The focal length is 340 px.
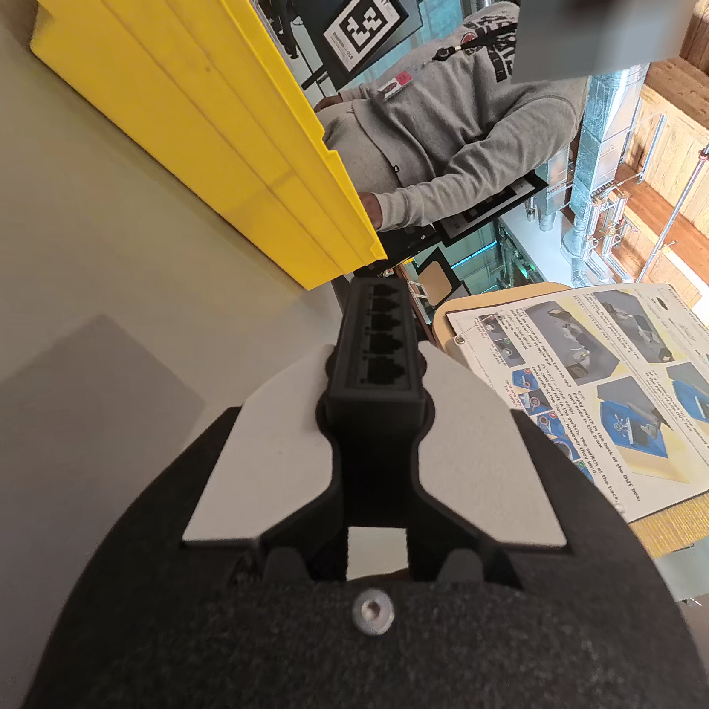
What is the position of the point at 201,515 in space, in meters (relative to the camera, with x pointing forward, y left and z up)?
(0.066, 0.029, -0.031)

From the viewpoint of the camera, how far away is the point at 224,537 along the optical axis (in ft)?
0.204

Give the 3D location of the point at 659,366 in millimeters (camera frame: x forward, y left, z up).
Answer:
(417, -395, -17)

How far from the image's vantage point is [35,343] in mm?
130

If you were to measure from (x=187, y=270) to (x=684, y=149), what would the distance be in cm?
472.8

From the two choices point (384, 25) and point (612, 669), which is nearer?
point (612, 669)

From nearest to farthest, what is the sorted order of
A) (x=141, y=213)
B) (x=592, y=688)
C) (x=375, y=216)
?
(x=592, y=688), (x=141, y=213), (x=375, y=216)

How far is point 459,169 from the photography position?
2.943 feet

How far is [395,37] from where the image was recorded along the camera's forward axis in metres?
3.363

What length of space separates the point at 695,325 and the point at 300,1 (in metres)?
3.791

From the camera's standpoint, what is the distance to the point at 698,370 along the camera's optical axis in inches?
16.88

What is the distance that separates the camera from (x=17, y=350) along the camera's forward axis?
124mm

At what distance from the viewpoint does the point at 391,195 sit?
2.844 ft

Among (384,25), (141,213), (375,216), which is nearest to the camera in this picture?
(141,213)

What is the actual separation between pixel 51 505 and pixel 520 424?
0.140m

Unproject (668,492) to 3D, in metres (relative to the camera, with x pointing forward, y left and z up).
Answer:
(0.326, -0.325, -0.143)

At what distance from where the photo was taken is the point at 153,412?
0.156m

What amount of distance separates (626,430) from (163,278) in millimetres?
460

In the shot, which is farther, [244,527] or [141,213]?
[141,213]

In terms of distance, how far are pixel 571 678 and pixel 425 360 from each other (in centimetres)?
8.3

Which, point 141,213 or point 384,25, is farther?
point 384,25

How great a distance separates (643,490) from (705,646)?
7227 mm

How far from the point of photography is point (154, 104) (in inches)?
9.22
